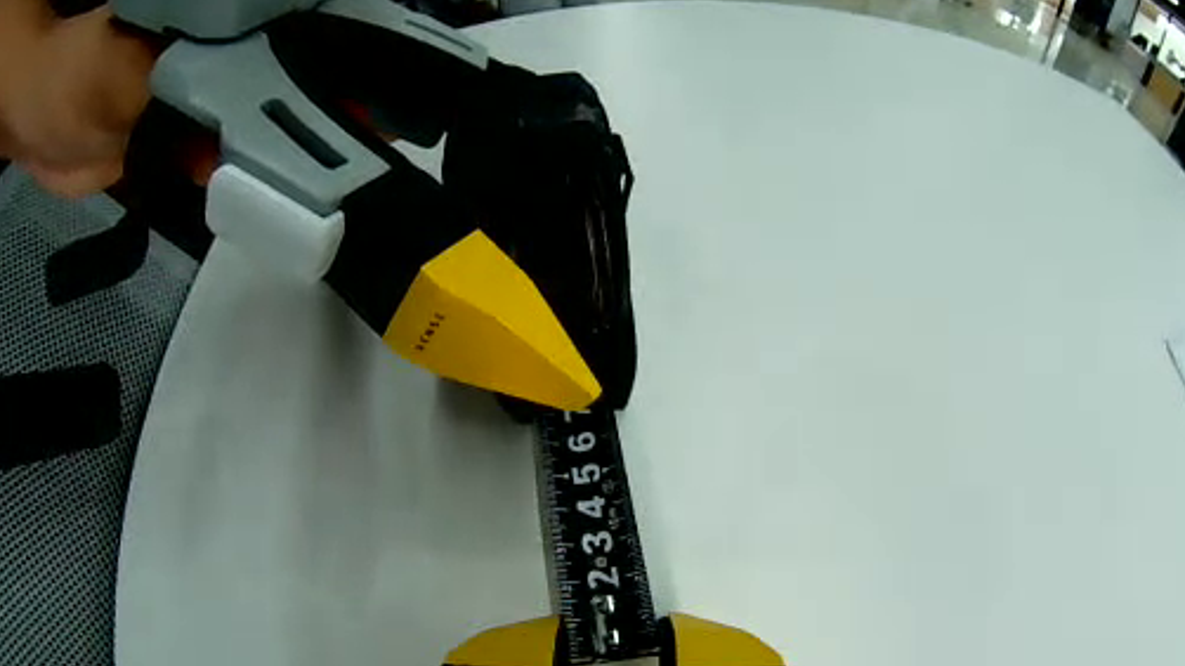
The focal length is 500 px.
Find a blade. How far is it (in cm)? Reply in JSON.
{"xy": [591, 520], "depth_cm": 12.0}
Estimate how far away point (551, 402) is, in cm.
11.3
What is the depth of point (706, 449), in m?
0.153
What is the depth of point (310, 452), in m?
0.160
